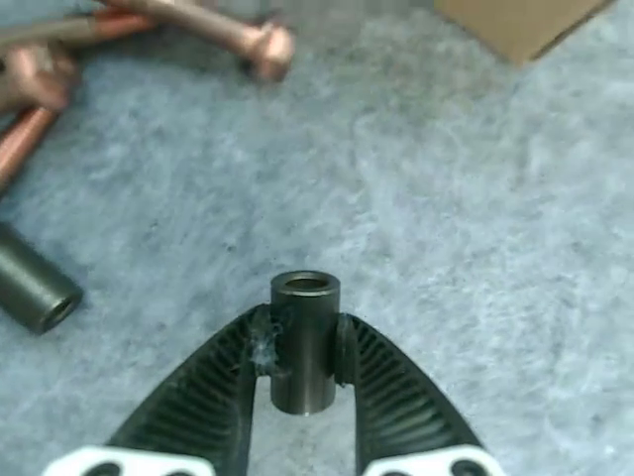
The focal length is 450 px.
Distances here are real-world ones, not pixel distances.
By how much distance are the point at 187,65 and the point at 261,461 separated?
12.5cm

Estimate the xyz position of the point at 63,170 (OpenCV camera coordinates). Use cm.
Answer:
(-8.0, -2.1, 13.6)

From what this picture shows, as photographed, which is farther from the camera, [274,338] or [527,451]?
[527,451]

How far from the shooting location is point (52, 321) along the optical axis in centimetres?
13.0

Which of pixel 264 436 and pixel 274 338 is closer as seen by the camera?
pixel 274 338

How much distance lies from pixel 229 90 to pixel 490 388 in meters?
0.12

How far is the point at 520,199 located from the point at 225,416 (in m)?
0.11

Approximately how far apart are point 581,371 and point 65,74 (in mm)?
176

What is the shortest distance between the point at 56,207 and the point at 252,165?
0.06 meters

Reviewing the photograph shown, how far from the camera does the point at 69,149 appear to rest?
0.14 m

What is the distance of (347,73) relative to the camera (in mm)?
138

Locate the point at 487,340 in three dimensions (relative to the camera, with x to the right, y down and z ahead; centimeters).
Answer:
(5.1, 3.3, 14.3)

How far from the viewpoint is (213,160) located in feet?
0.45

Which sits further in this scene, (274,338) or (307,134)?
(307,134)

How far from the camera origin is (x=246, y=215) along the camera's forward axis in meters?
0.14

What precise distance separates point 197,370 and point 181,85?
0.283 feet

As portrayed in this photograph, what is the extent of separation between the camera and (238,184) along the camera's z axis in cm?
13.8

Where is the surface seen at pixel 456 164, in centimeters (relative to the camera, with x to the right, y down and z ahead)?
(4.0, -2.3, 14.0)

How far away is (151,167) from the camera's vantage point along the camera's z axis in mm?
137

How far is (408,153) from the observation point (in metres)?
0.14

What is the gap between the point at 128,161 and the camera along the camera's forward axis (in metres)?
0.14
